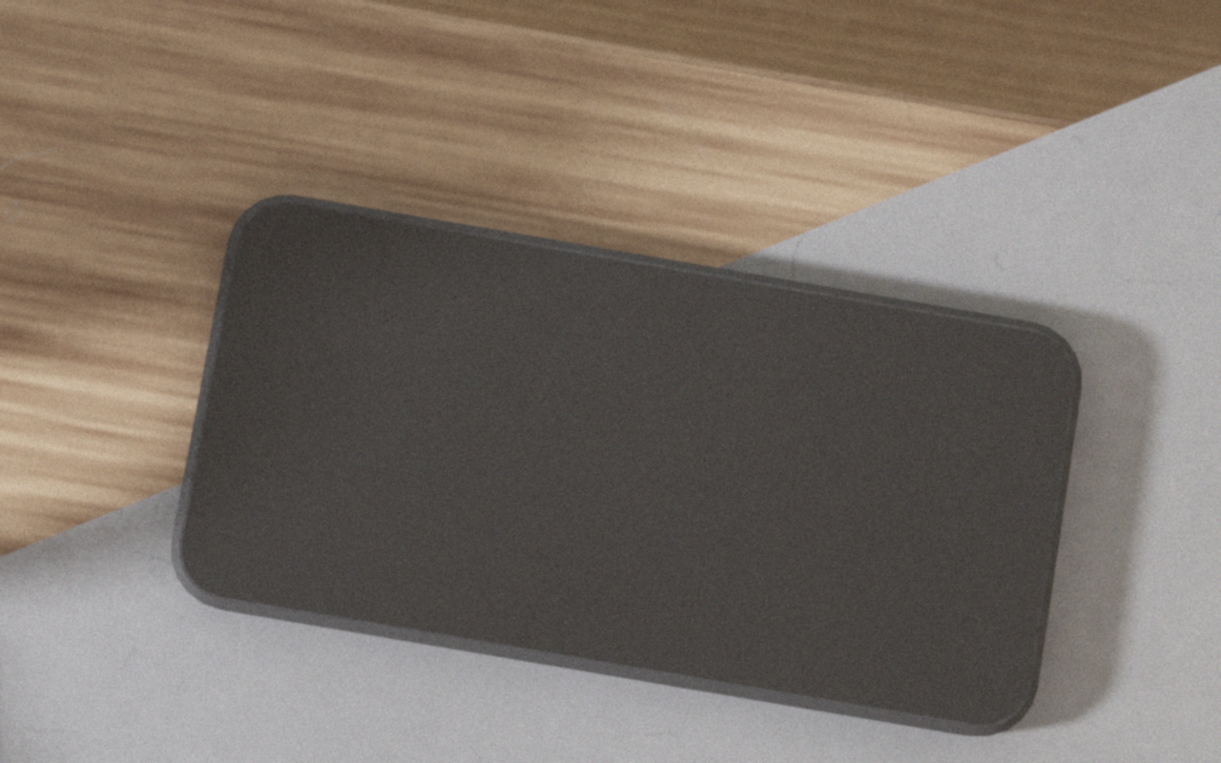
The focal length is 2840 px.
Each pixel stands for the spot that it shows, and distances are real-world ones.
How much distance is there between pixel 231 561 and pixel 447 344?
0.052 metres

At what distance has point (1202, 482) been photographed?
0.494 meters

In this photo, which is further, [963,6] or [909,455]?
[963,6]

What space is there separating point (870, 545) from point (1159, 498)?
5.3 centimetres

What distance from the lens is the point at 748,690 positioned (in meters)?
0.478

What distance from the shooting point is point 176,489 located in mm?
486

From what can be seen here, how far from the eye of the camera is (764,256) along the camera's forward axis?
19.51 inches

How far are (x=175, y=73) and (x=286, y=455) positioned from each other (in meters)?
0.071

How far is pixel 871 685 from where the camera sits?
0.479m

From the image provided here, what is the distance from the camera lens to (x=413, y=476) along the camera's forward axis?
0.480 m

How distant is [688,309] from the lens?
0.485 metres

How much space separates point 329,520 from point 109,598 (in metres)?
0.041

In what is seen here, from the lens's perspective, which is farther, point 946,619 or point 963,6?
point 963,6

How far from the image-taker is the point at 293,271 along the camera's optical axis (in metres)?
0.483

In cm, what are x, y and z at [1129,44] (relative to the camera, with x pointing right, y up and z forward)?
(21.1, 13.7, 115.2)

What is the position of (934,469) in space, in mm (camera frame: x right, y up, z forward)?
(55, -15, 484)

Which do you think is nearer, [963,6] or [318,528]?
[318,528]
